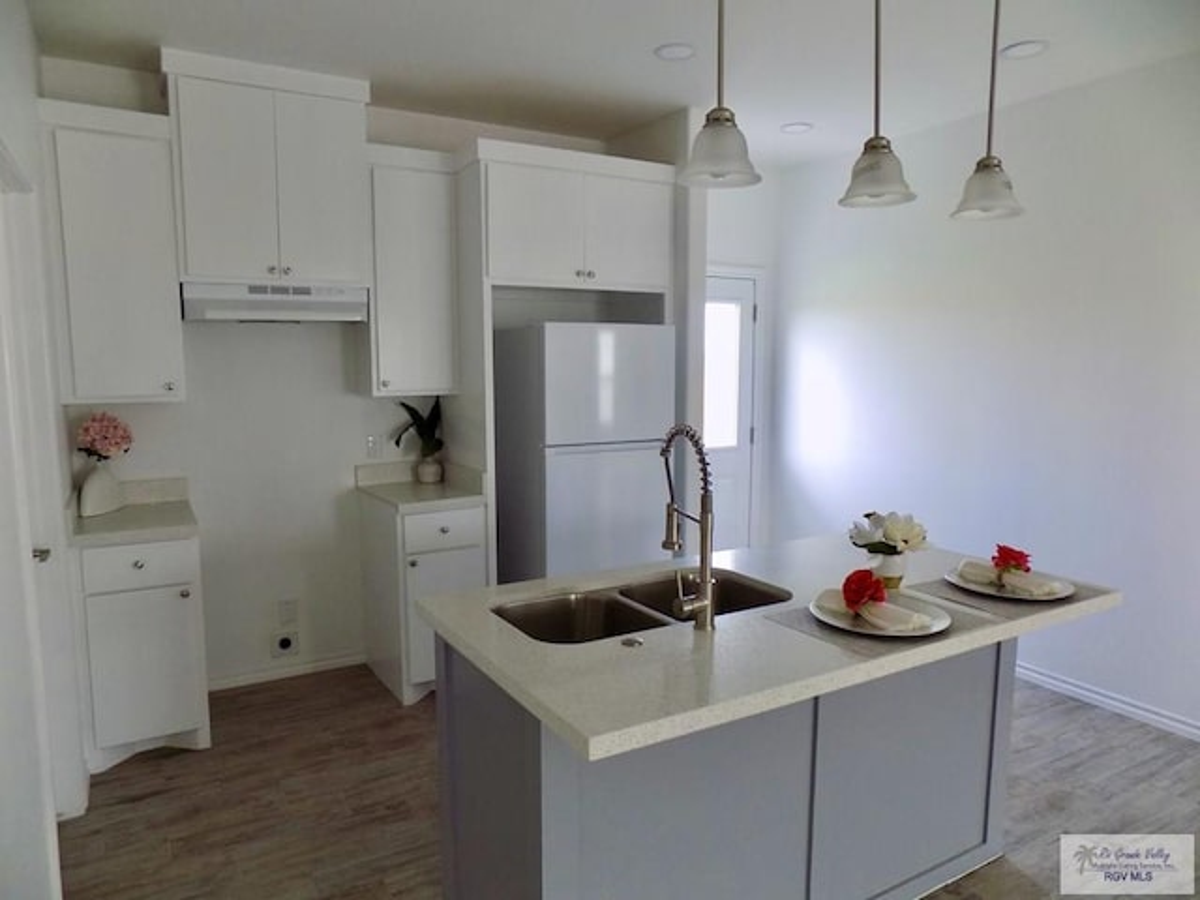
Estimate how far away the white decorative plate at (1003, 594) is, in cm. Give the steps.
Edge pixels: (944, 581), (1075, 594)
Real size ≈ 35.4 cm
Size in pixels = √((1075 - 944)² + (594 - 581)²) = 132 px
Focal length ≈ 810 px
Distance = focal length · real size / size in pixels = 810 · 35.4 / 132 = 217.2 cm
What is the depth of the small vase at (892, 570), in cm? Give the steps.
Edge pixels: (890, 555), (890, 590)
Real size ≈ 9.0 cm
Size in pixels = 590 - 555 = 35 px
Distance = focal length · real size / size in pixels = 810 · 9.0 / 35 = 208.3 cm
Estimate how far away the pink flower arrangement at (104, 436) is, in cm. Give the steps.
Edge pixels: (75, 435), (133, 435)
Real size ≈ 22.3 cm
Size in pixels = 133 - 75 = 58 px
Distance = focal length · real size / size in pixels = 810 · 22.3 / 58 = 311.4 cm
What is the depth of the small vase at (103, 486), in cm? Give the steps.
Edge pixels: (100, 461), (100, 516)
Real size ≈ 21.7 cm
Size in pixels = 516 - 461 = 55 px
Distance = focal length · real size / size in pixels = 810 · 21.7 / 55 = 319.6 cm
